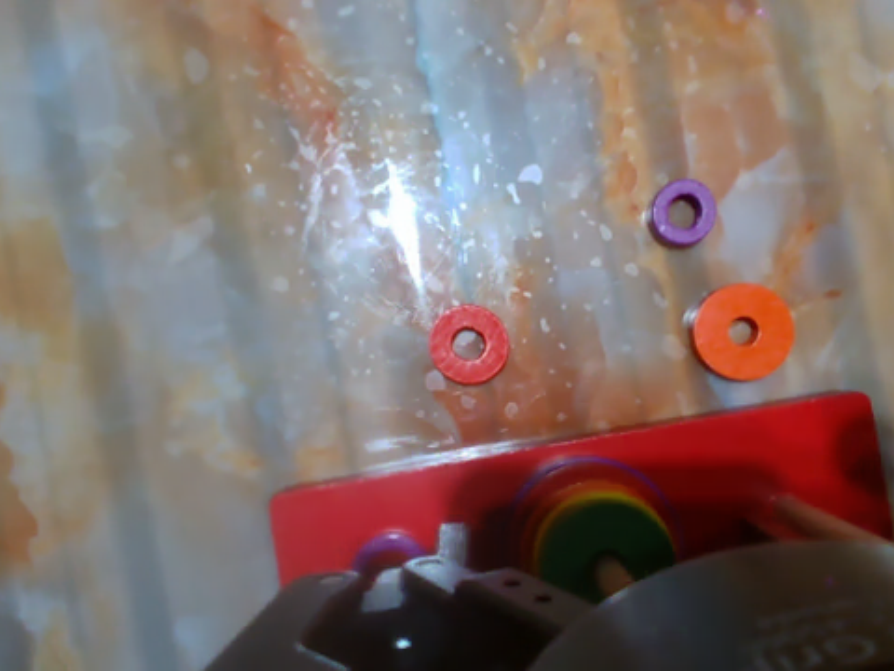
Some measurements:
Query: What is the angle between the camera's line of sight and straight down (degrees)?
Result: 1
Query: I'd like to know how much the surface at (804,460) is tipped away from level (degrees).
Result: 1
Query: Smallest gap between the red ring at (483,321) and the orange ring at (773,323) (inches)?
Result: 2
